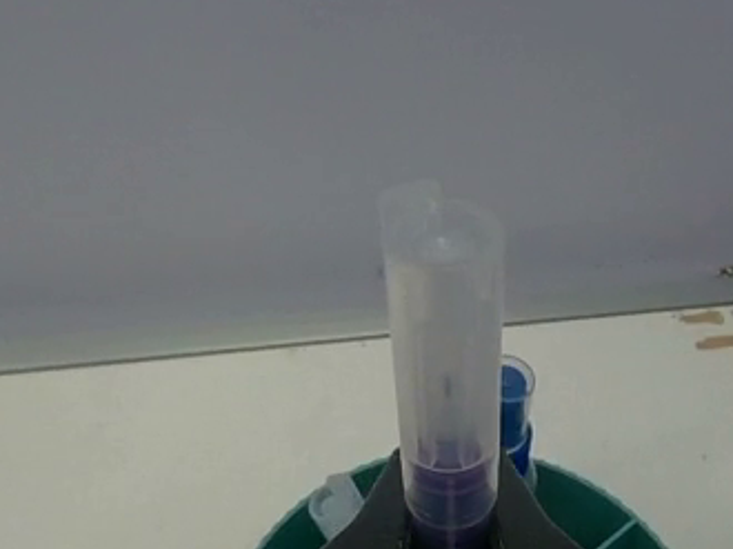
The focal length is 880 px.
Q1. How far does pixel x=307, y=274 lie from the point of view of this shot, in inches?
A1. 19.0

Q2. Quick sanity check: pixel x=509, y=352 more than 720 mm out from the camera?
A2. no

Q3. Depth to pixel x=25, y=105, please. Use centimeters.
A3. 39.4

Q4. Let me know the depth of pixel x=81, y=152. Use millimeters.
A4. 413

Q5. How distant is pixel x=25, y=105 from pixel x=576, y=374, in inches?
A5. 11.3

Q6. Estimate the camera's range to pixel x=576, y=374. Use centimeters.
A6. 44.7

